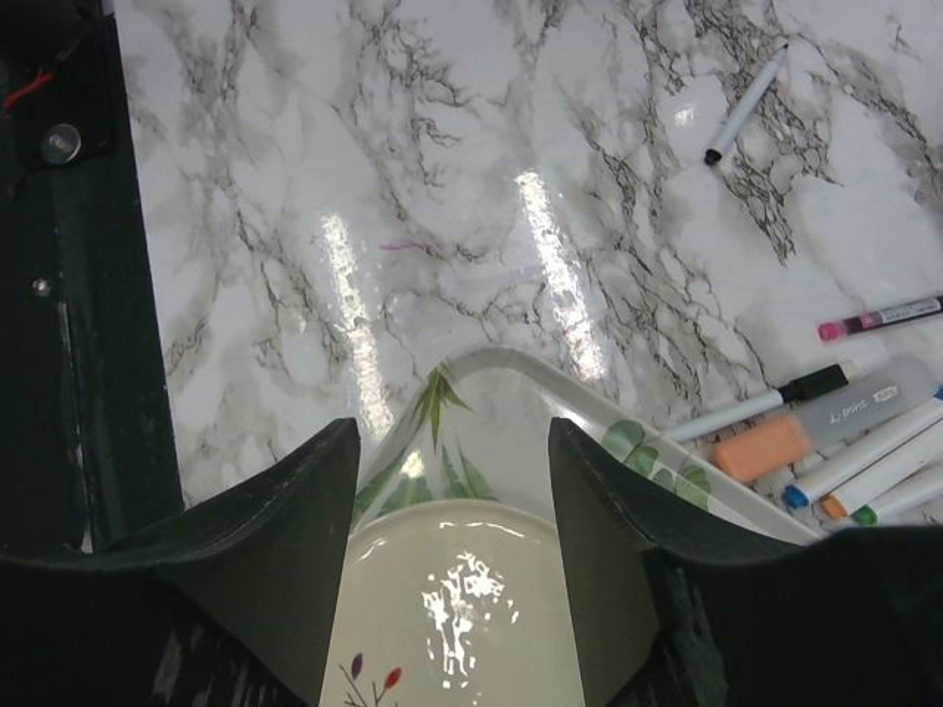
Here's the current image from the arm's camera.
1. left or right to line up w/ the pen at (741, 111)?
right
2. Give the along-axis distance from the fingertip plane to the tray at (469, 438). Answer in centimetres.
9.4 centimetres
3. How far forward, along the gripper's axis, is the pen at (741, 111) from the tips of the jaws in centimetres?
24.7 centimetres
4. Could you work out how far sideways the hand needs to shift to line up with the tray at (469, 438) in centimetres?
0.3 centimetres to the right
